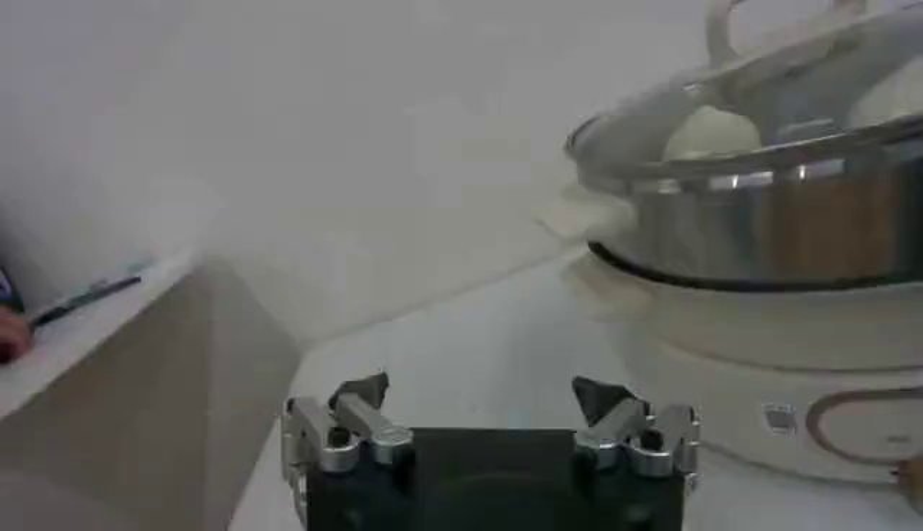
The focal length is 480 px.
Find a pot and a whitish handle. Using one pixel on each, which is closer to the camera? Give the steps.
Pot: at (752, 168), depth ≈ 20.8 cm
Whitish handle: at (613, 299), depth ≈ 31.1 cm
Compare the depths: 20.8 < 31.1
Closer to the camera: pot
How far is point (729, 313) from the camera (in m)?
0.26
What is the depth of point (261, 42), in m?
0.60
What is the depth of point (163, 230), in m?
0.68
